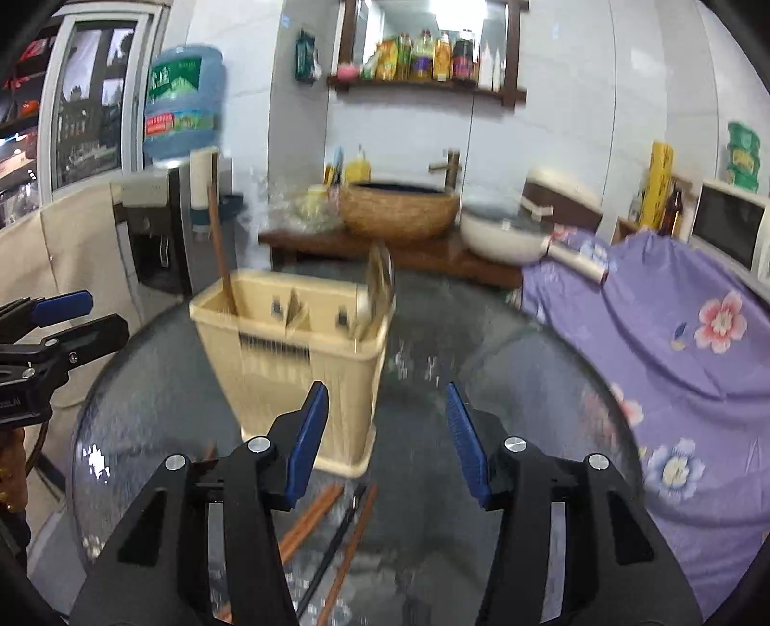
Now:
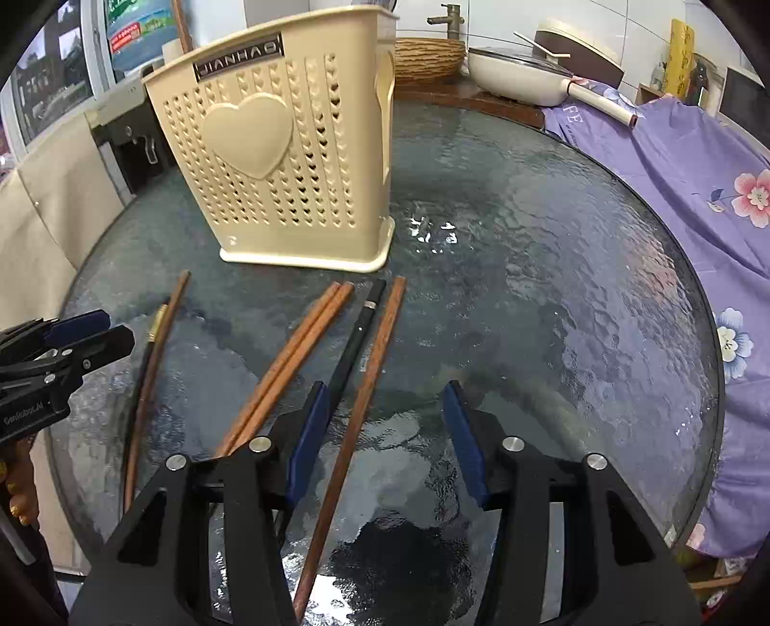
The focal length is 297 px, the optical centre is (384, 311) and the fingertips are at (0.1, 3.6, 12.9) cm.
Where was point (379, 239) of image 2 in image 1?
[366, 443]
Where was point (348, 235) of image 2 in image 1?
[340, 436]
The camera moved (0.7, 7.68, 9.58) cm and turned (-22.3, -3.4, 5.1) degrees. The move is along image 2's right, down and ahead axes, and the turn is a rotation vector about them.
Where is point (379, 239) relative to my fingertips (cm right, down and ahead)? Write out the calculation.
In image 1: (366, 443)
Lens distortion: too large to triangulate
Estimated depth: about 18.7 cm
Right of the camera = (x - centre x) * depth / focal length = (379 - 384) * 18.7 / 297 = -0.3 cm
Down from the camera = (y - centre y) * depth / focal length = (239 - 311) * 18.7 / 297 = -4.5 cm
Offset = (right, down, depth) - fingertips = (-0.3, -4.5, 18.7) - (0.1, 3.6, 12.9) = (-0.4, -8.1, 5.8) cm
Between the fingers? no
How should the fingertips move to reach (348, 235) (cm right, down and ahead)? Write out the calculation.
In image 1: (340, 436)
Lens distortion: too large to triangulate
Estimated depth: about 17.4 cm
Right of the camera: about -2.2 cm
Down from the camera: about -4.6 cm
Offset = (right, down, depth) - fingertips = (-2.2, -4.6, 17.4) - (0.1, 3.6, 12.9) = (-2.3, -8.2, 4.5) cm
Between the fingers? no
